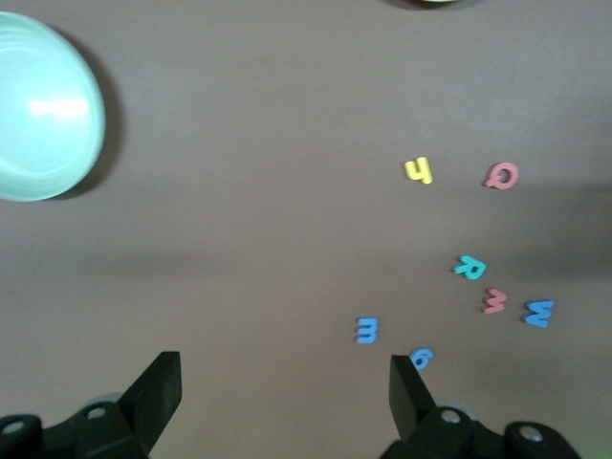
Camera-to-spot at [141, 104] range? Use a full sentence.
The camera's distance to the spot at [141, 104] comes out to 43.1cm.
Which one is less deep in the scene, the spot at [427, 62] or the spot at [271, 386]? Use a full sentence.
Between the spot at [427, 62] and the spot at [271, 386], the lens is nearest to the spot at [427, 62].
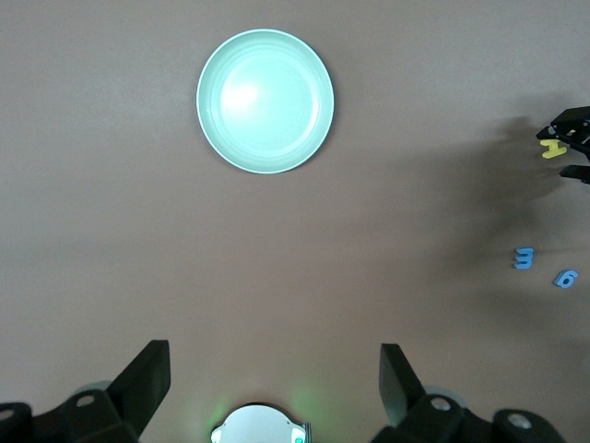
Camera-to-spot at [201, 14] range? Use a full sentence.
The camera's distance to the spot at [201, 14] comes out to 50.8cm.
